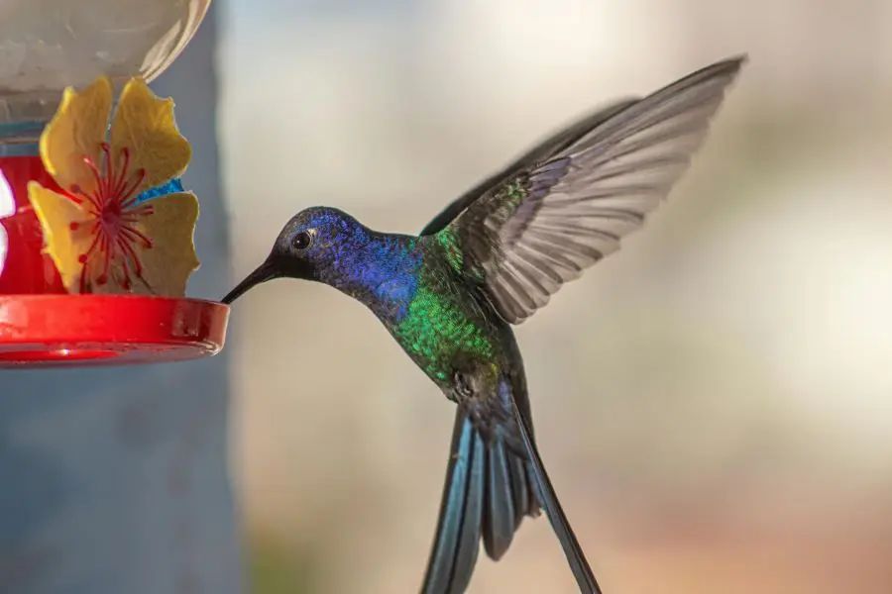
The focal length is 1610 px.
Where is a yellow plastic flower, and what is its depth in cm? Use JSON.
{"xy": [113, 190], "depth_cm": 37.2}
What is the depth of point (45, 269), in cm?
36.2
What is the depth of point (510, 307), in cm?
43.5
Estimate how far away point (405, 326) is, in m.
0.425
